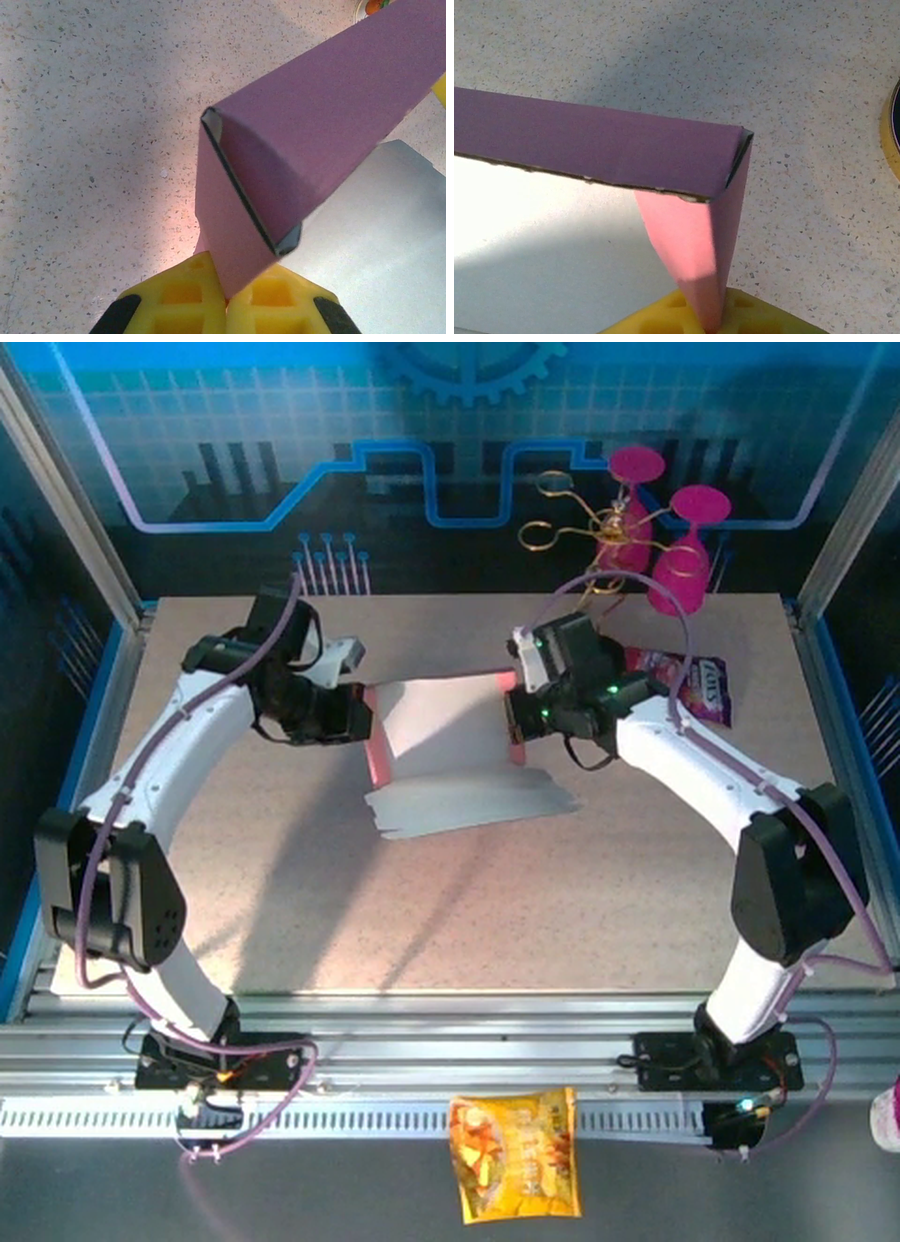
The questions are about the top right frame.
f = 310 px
I'm aiming for the pink thin-cardboard paper box seen at (603, 145): left or right from here?
Answer:
left
Give the depth of the pink thin-cardboard paper box seen at (603, 145) relative to the camera.
Answer:
about 5.7 centimetres
wrist view, fingers at the pink thin-cardboard paper box seen at (603, 145), up or down?
Answer:
up
